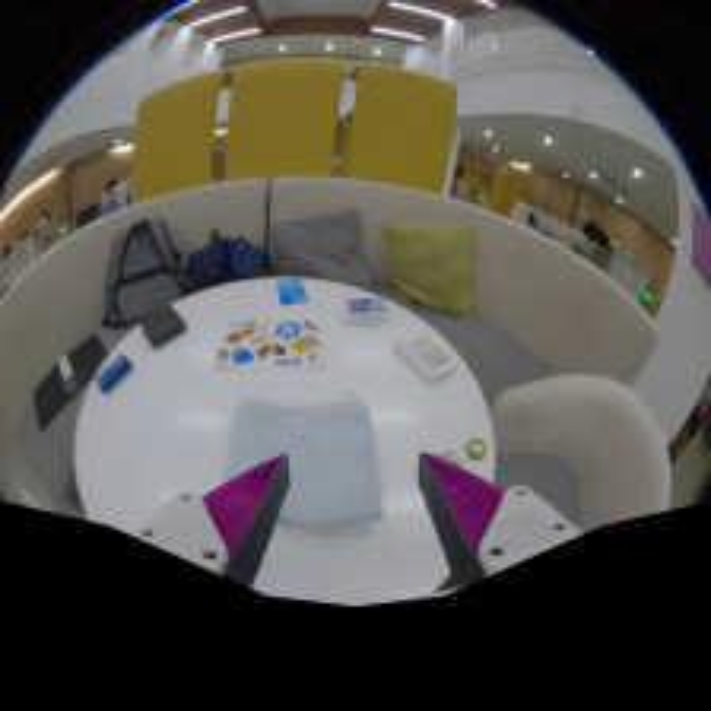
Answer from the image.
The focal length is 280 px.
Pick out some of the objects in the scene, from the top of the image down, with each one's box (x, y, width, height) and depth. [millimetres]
- gray pillow: [270, 209, 105, 80], 1141 mm
- gray backpack: [102, 219, 92, 111], 895 mm
- yellow green pillow: [384, 225, 89, 92], 1146 mm
- blue card pack: [276, 279, 32, 26], 706 mm
- blue and white box: [346, 298, 41, 26], 605 mm
- black case: [143, 305, 44, 44], 506 mm
- sticker sheet: [216, 317, 111, 54], 551 mm
- white box: [394, 336, 63, 45], 535 mm
- light blue cloth: [225, 400, 156, 124], 368 mm
- yellow tape roll: [467, 438, 19, 22], 410 mm

